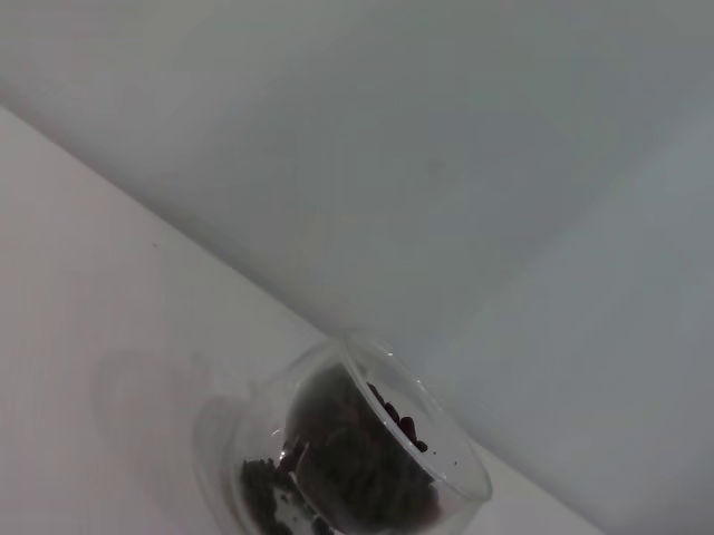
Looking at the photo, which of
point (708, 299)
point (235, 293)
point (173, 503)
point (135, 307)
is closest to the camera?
point (173, 503)

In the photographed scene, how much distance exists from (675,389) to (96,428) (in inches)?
25.76

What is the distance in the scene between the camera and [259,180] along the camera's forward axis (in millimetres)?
453

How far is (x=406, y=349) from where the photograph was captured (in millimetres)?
589

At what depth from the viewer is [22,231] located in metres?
0.301

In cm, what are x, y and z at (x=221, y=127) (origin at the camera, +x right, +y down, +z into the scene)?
(-8.0, -8.9, 42.4)

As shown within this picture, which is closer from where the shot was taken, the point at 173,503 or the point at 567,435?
the point at 173,503

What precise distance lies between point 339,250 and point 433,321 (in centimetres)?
12.2

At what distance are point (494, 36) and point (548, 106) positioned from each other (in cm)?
7.3

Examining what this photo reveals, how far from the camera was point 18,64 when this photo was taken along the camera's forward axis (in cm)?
36.9

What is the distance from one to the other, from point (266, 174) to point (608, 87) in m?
0.254

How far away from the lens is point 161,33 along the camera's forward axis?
382 millimetres

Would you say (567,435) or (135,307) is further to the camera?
(567,435)

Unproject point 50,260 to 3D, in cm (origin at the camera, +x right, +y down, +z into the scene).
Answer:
(-13.0, -0.4, 30.0)

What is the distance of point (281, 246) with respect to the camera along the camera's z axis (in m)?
0.489

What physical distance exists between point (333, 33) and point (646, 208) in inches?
12.43

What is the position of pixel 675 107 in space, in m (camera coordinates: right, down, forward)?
(0.246, -0.123, 0.518)

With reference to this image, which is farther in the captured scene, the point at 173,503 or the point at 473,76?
the point at 473,76

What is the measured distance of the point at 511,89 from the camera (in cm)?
47.3

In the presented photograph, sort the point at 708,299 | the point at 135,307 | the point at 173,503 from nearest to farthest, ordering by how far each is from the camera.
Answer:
1. the point at 173,503
2. the point at 135,307
3. the point at 708,299

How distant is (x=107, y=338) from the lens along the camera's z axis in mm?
291

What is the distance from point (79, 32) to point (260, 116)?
111mm

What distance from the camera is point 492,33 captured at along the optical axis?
44.6cm
